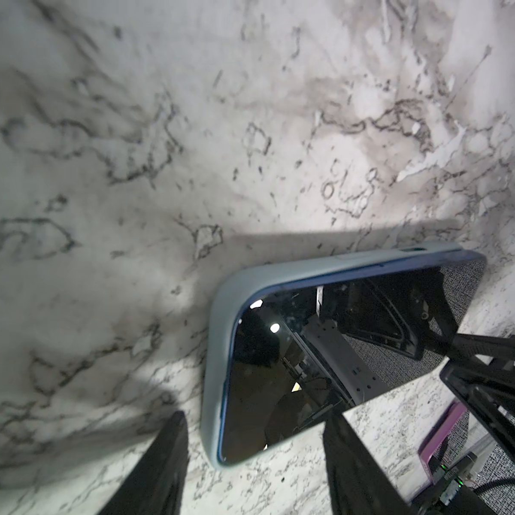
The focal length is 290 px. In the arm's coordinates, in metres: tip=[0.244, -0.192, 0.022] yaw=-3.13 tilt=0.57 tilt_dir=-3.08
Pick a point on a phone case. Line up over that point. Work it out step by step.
Phone case: pixel (215, 357)
Where the gripper would land: (244, 420)
Gap right in the picture ≈ -0.007 m
Gap up in the picture ≈ 0.025 m
Picture right, in the arm's axes = (cos(yaw), sin(yaw)) = (cos(-3.13), sin(-3.13)) = (-1.000, -0.012)
Picture up, in the arm's axes = (-sin(yaw), cos(yaw)) = (0.012, -1.000)
Move = gap right * picture right + gap up * picture up = -0.007 * (-1.000, -0.012) + 0.025 * (0.012, -1.000) = (0.007, -0.025) m
New position = tip + move = (0.244, -0.192) + (0.007, -0.025) = (0.251, -0.217) m
Distance to move = sqrt(0.007^2 + (-0.025)^2) = 0.026 m
Lined up before the move (within 0.02 m)? 0.026 >= 0.02, so no
